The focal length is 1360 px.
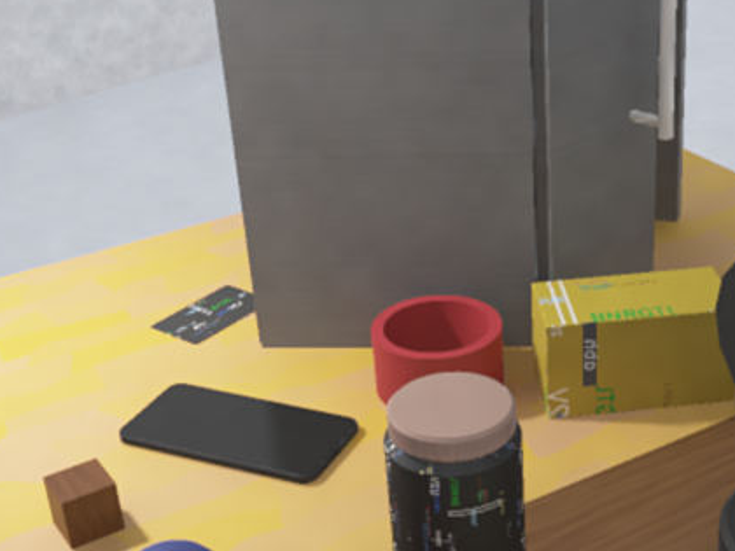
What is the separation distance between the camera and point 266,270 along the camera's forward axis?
102.2cm

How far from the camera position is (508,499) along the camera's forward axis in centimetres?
70.1

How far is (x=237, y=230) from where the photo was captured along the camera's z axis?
1253mm

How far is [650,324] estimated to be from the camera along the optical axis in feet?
2.96

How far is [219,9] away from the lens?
935mm

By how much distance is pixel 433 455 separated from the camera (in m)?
0.68

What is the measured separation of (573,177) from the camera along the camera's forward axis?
97.4 cm

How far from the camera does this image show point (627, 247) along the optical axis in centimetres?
104.5
